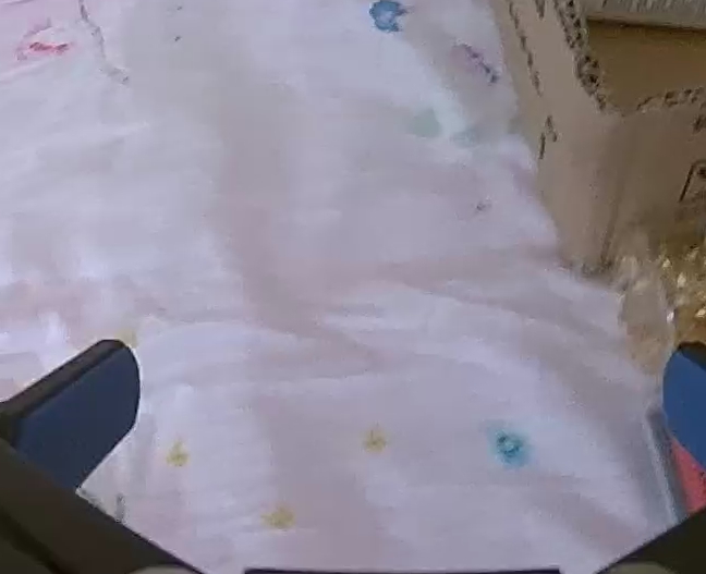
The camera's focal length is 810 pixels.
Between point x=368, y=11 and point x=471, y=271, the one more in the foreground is point x=471, y=271.
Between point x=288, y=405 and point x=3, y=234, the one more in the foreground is point x=288, y=405.
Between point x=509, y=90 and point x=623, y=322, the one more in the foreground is point x=623, y=322.
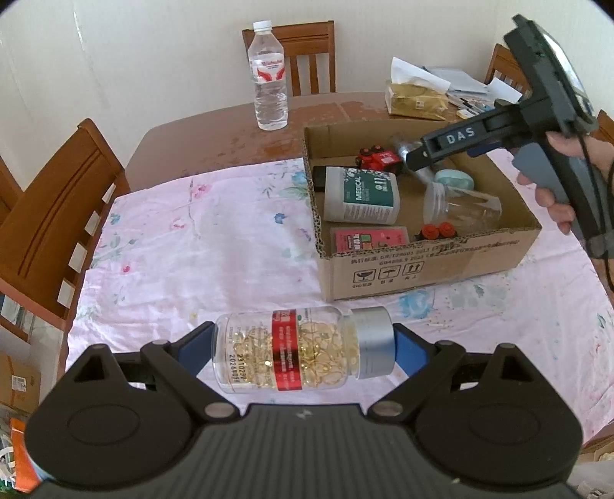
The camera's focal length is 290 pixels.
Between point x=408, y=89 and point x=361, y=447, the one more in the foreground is point x=361, y=447.
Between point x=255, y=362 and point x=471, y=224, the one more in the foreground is point x=255, y=362.
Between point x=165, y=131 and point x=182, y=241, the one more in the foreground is point x=182, y=241.
